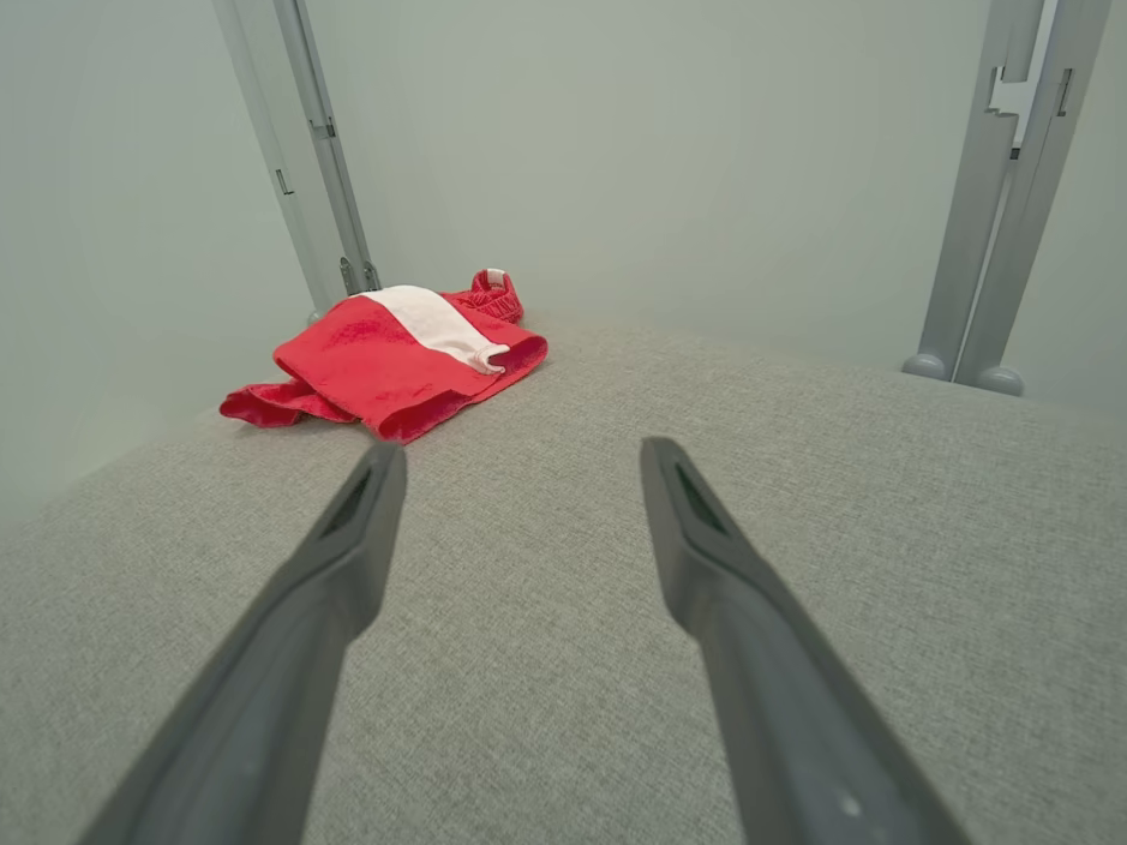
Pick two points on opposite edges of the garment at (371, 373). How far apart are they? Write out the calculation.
Actual span ~ 20.6 cm
Endpoints: (278, 427), (515, 292)
Apparent span = sqrt((515 - 278)**2 + (427 - 292)**2) = 273 px
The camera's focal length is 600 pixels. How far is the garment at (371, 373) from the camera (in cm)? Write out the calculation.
Depth = focal length * actual span / apparent span = 600 * 20.6 / 273 = 45.3 cm
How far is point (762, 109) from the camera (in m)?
0.600
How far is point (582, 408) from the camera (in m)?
0.356
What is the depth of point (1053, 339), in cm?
52.1
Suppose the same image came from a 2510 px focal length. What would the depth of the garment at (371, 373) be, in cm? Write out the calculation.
Depth = focal length * actual span / apparent span = 2510 * 20.6 / 273 = 189.4 cm
